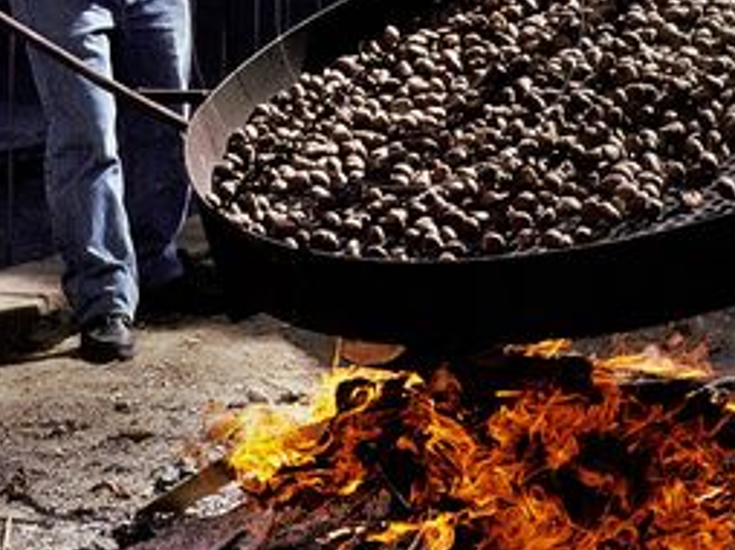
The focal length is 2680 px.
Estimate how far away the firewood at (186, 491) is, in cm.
594.5
